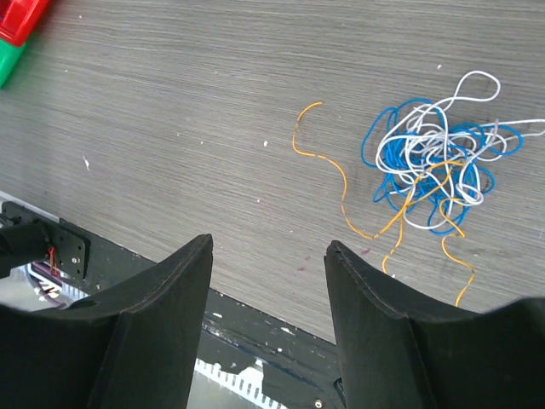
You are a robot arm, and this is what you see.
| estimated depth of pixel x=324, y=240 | 34.6 centimeters |
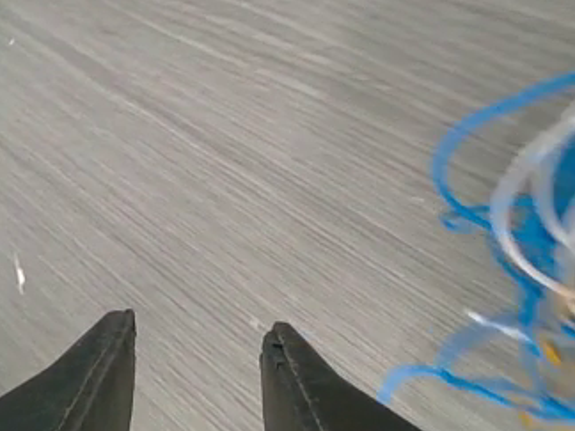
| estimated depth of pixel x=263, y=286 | 27.0 centimeters |
